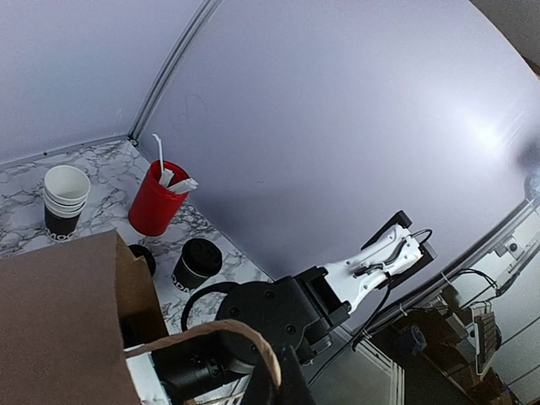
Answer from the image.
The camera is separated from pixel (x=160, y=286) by 56.5cm.
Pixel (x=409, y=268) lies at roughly 39.4cm from the camera.
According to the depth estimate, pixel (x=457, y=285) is 67.7cm from the camera.
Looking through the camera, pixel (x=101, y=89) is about 61.8cm away.
